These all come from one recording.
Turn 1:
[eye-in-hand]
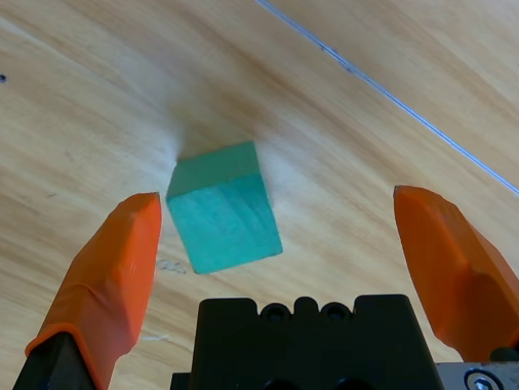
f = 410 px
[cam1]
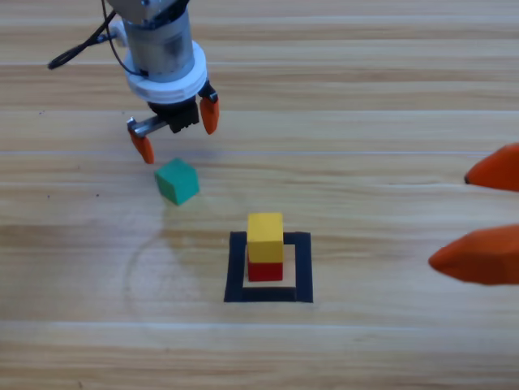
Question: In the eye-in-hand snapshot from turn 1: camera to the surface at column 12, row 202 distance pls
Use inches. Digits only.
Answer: 7.8

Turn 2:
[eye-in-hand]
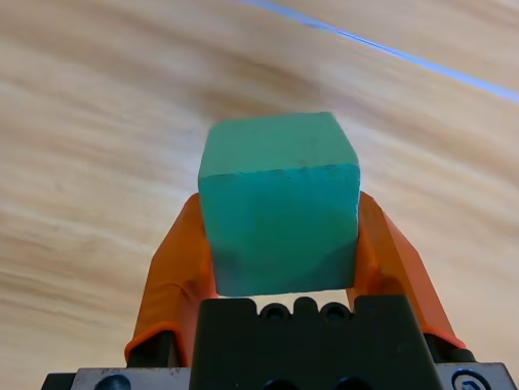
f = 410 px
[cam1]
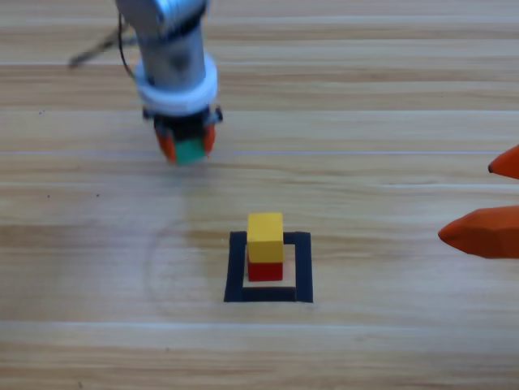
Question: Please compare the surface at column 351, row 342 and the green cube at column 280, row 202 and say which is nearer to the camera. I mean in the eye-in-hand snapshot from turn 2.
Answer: surface at column 351, row 342

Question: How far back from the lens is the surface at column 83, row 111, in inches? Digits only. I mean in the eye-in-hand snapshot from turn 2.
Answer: 6.9

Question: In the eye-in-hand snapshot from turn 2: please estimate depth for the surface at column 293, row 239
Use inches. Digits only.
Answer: 4.2

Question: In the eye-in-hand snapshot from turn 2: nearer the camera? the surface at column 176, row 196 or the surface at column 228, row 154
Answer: surface at column 228, row 154

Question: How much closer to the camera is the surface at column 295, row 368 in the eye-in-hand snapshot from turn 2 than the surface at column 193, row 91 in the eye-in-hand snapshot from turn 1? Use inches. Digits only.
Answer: 4.6

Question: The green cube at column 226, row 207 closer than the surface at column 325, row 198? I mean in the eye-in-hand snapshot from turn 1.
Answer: yes

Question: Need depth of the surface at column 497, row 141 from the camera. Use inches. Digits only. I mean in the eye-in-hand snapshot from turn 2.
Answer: 7.4

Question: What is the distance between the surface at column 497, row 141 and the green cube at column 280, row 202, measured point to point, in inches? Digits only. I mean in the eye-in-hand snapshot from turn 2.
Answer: 5.5

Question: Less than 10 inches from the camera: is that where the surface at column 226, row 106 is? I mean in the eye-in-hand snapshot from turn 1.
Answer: yes

